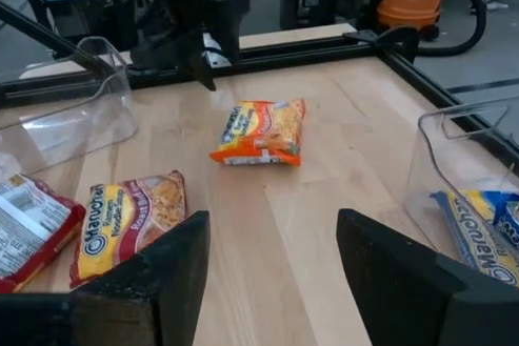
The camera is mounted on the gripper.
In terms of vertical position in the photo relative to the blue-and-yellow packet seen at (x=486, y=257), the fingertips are further up.
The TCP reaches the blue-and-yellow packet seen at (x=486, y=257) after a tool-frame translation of 20.2 cm right, 12.1 cm down and 14.9 cm forward.
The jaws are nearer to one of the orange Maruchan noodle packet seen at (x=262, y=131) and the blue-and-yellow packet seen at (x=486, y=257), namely the blue-and-yellow packet.
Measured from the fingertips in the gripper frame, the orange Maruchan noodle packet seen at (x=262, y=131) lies 1.8 cm right, 6.0 cm down and 33.4 cm forward.
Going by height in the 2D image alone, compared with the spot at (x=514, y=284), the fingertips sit higher.
